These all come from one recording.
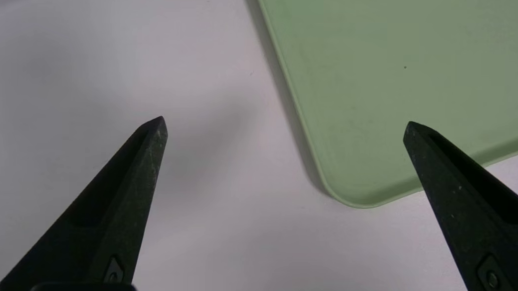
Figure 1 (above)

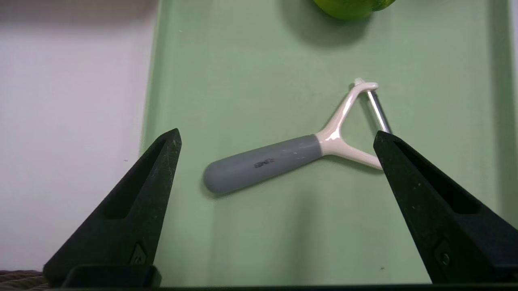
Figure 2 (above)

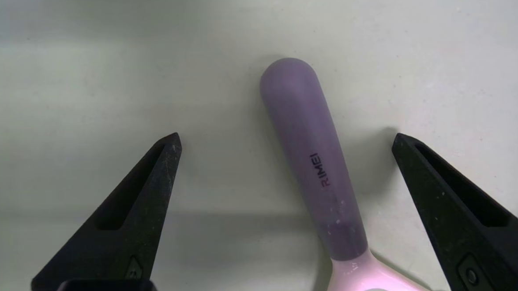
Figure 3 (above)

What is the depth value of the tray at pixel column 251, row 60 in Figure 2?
About 21.4 centimeters from the camera.
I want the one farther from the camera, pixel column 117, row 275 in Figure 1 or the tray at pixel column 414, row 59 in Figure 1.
I'd go with the tray at pixel column 414, row 59 in Figure 1.
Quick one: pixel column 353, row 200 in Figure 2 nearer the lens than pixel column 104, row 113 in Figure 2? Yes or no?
Yes
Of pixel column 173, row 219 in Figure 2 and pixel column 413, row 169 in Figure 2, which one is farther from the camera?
Looks like pixel column 173, row 219 in Figure 2.
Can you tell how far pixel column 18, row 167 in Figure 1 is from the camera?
Its depth is about 23.0 centimeters.
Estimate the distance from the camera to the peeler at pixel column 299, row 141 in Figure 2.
18.5 centimeters from the camera.
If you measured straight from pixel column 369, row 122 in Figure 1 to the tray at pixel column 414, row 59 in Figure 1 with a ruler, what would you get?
Roughly 5.8 centimeters in a straight line.
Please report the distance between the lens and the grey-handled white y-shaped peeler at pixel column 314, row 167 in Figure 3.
Close to 10.7 centimeters.
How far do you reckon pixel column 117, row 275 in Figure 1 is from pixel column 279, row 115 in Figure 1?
Roughly 17.3 centimeters in a straight line.
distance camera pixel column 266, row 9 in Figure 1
Approximately 22.9 centimeters.
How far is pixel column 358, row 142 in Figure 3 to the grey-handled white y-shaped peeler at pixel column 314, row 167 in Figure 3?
They're about 3.4 centimeters apart.
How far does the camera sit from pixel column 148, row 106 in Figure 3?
I'd say 12.8 centimeters.
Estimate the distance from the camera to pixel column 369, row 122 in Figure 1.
23.6 centimeters from the camera.
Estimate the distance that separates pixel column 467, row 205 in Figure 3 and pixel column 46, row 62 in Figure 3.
It comes to 17.1 centimeters.
